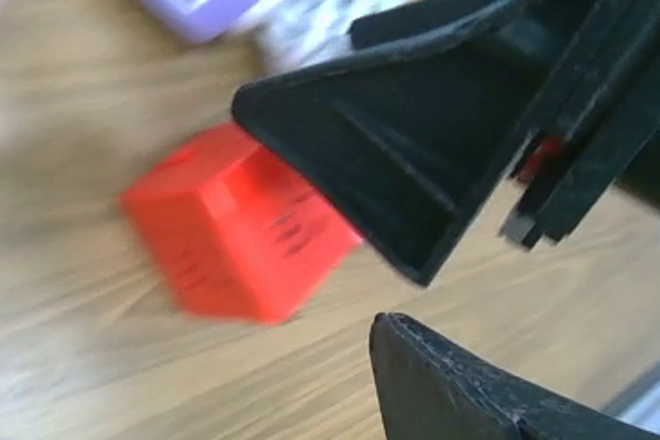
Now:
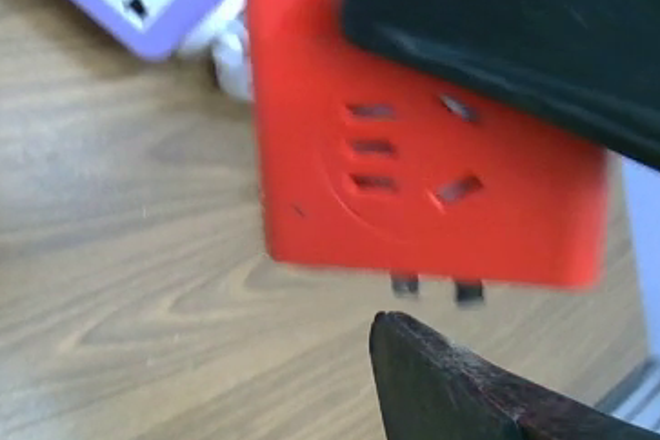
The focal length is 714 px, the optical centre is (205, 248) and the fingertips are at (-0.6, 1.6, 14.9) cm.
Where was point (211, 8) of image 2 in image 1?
out of view
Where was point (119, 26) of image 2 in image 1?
[171, 7]
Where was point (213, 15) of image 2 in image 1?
out of view
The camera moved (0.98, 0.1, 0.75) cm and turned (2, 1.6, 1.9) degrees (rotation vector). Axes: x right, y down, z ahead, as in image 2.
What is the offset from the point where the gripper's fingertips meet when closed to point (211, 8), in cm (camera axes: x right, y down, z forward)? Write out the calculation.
Same point in image 1: out of view, so can't triangulate
Depth ≈ 26.9 cm
Right of the camera = (x - centre x) · depth / focal length = (211 - 205) · 26.9 / 714 = 0.2 cm
Down from the camera = (y - centre y) · depth / focal length = (8 - 248) · 26.9 / 714 = -9.0 cm
From the fingertips = (right, down, depth) - fingertips = (0.2, -9.0, 26.9) - (-0.6, 1.6, 14.9) = (0.8, -10.6, 12.0) cm
Between the fingers? no
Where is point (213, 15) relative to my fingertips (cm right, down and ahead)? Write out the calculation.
Same point in image 1: out of view, so can't triangulate
Depth ≈ 26.8 cm
Right of the camera = (x - centre x) · depth / focal length = (213 - 205) · 26.8 / 714 = 0.3 cm
Down from the camera = (y - centre y) · depth / focal length = (15 - 248) · 26.8 / 714 = -8.7 cm
From the fingertips = (right, down, depth) - fingertips = (0.3, -8.7, 26.8) - (-0.6, 1.6, 14.9) = (0.9, -10.3, 11.9) cm
Between the fingers? no
